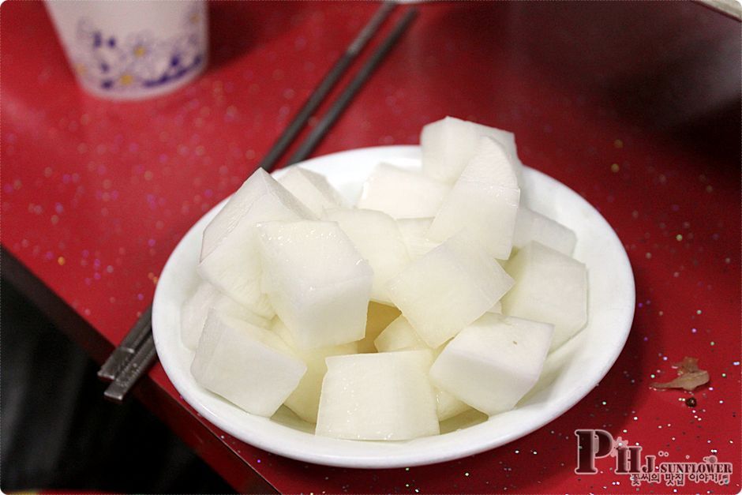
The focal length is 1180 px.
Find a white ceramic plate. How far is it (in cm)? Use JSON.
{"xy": [460, 430], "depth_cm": 31.7}
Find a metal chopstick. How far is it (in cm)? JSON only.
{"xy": [351, 89], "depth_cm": 50.8}
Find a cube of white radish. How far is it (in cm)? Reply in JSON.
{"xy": [241, 239], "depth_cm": 33.5}
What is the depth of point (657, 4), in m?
0.452
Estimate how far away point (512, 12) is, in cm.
54.8
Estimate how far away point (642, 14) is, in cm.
46.6
